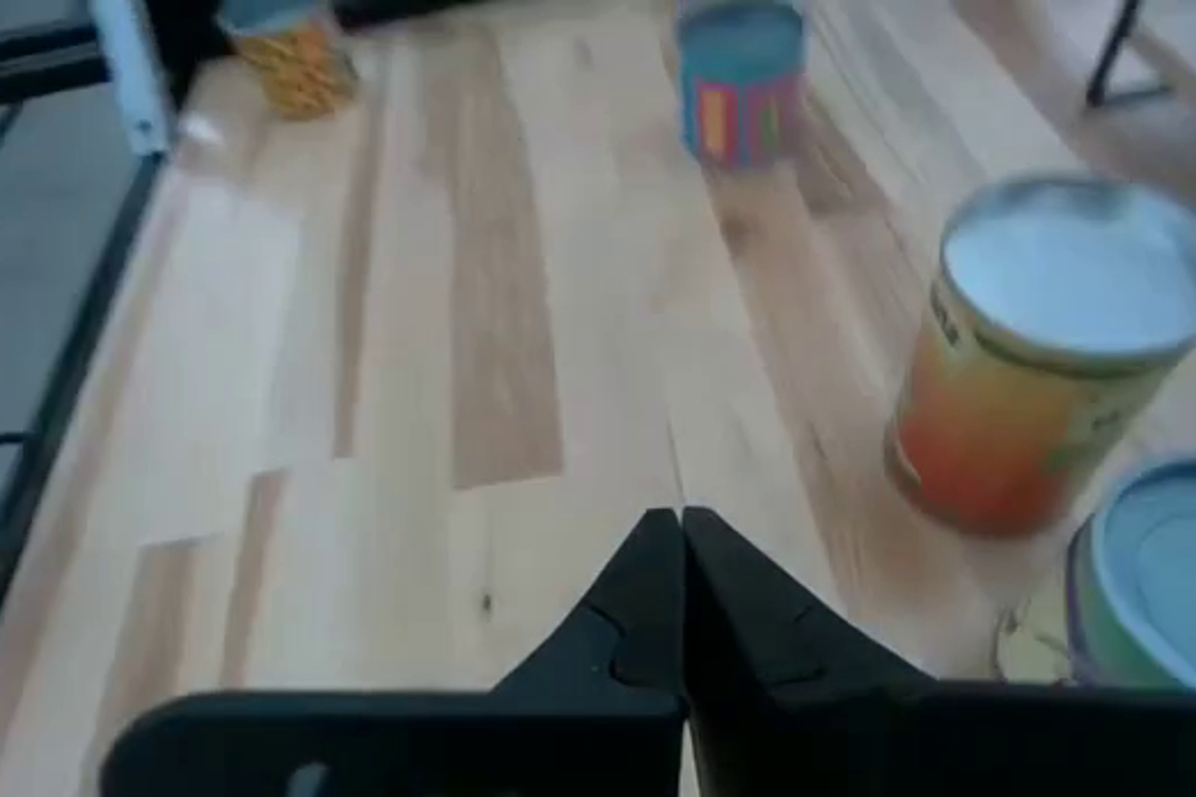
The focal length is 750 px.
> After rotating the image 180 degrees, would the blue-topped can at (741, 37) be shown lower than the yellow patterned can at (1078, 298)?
Yes
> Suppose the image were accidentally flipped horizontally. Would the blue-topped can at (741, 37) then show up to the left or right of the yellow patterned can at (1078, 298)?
Right
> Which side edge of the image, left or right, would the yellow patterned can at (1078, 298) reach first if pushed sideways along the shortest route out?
Right
